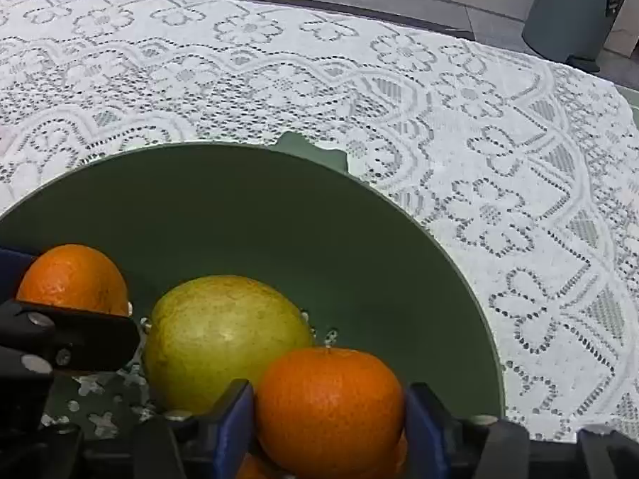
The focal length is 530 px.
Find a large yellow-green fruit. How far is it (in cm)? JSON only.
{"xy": [225, 339], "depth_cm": 18.1}
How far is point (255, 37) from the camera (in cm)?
42.2
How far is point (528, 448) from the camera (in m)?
0.09
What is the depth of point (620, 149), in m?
0.41
